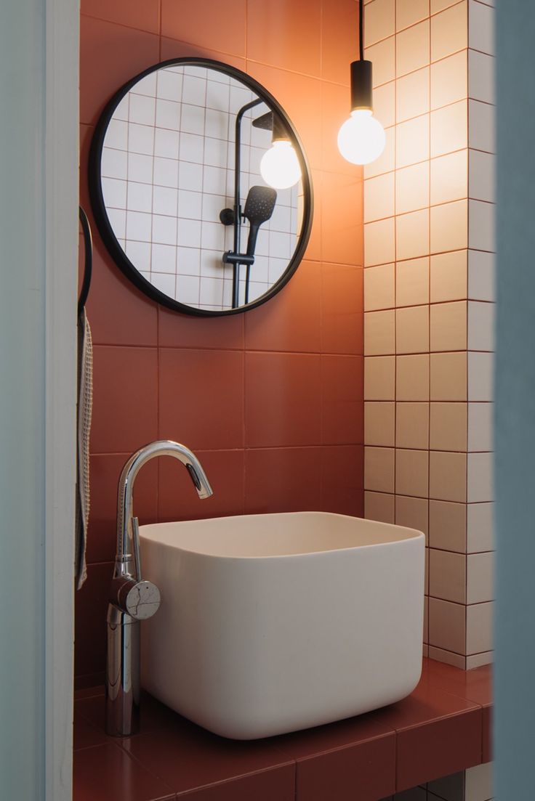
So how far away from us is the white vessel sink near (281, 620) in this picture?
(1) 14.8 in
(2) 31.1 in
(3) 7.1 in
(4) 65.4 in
(4)
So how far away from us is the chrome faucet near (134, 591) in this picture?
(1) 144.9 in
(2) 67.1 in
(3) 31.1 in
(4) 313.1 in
(2)
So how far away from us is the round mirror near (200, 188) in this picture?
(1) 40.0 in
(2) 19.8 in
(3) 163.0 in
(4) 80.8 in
(4)
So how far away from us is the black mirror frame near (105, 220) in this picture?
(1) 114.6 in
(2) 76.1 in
(2)
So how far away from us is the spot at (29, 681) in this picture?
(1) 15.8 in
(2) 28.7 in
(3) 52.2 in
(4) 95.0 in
(3)
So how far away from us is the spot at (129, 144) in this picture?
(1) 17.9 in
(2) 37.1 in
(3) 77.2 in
(3)
